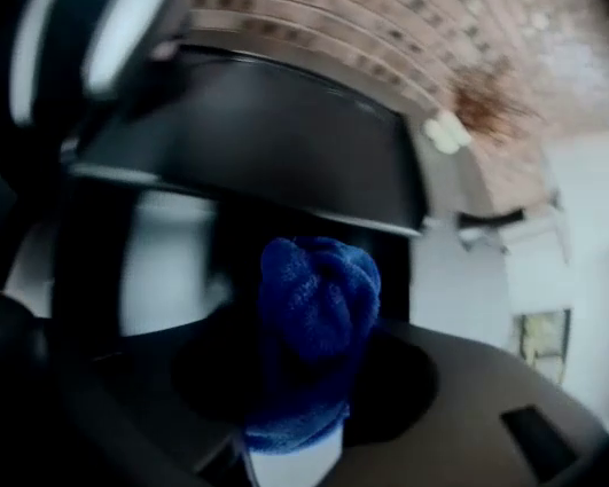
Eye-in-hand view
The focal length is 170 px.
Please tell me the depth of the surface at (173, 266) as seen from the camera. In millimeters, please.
115 mm.
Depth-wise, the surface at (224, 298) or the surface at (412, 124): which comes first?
The surface at (224, 298) is closer.
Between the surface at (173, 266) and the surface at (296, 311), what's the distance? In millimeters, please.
Around 106 mm.
